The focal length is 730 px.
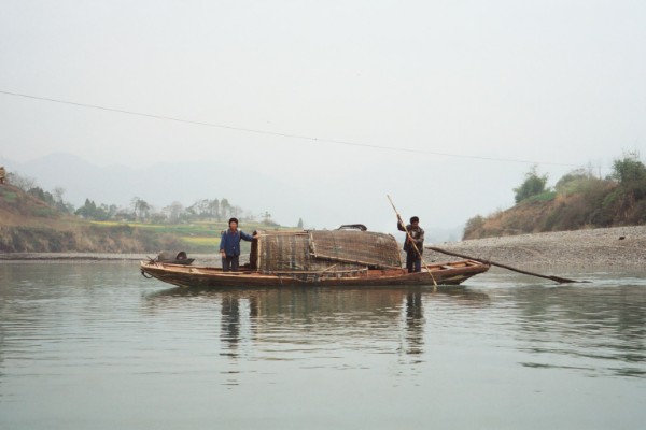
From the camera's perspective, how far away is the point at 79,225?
71500 millimetres

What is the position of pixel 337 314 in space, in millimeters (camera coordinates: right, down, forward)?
(270, 1848, 13602)

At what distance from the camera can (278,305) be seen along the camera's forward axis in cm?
1551

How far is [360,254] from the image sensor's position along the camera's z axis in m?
20.3

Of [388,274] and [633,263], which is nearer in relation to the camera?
[388,274]

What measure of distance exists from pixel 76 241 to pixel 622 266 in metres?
51.7

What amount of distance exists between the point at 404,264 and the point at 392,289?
12.1m

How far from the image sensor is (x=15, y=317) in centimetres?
1352

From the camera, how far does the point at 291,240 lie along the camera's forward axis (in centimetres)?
2002

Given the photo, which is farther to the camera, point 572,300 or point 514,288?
point 514,288

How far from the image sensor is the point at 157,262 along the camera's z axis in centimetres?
2042

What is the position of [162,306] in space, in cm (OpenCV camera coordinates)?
(-340, 195, 1549)

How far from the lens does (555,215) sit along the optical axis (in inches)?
1906

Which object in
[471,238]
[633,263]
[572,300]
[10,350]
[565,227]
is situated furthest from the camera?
[471,238]

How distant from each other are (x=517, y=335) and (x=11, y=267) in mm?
36132

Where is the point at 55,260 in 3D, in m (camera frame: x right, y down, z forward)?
(-18.83, 3.22, 51.59)

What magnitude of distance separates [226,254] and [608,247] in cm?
1950

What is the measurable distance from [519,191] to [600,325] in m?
56.5

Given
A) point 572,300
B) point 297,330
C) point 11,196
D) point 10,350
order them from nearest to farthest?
point 10,350 → point 297,330 → point 572,300 → point 11,196

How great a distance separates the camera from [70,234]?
68.4 m

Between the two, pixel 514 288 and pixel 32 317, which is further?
pixel 514 288

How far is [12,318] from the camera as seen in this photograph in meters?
13.3

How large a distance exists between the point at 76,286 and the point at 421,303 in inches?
473
